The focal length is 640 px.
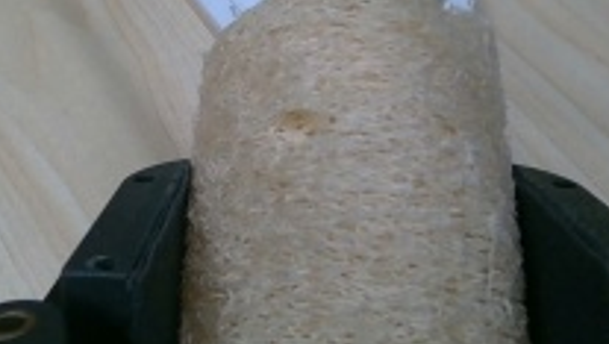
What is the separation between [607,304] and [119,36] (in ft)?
0.493

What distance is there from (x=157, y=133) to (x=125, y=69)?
23mm

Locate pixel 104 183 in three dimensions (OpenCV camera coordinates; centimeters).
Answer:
(-5.2, 0.3, 16.3)

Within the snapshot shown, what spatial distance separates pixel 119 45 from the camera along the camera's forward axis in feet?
0.590

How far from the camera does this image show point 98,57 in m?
0.178

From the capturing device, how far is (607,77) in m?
0.183

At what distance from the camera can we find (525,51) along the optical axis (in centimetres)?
18.5

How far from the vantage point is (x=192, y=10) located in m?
0.186

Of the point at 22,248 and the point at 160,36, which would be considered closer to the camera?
the point at 22,248

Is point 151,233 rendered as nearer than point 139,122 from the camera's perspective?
Yes

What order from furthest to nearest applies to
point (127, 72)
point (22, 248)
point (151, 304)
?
point (127, 72) → point (22, 248) → point (151, 304)

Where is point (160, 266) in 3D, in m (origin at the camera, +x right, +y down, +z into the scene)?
(-0.017, 0.011, 0.075)

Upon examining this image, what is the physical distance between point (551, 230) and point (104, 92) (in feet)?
0.425

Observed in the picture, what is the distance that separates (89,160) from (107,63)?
0.099 ft

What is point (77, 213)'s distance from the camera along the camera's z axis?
0.522 ft

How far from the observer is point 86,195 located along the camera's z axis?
161mm

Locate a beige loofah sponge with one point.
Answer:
(351, 251)

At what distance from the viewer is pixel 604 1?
19.4 cm
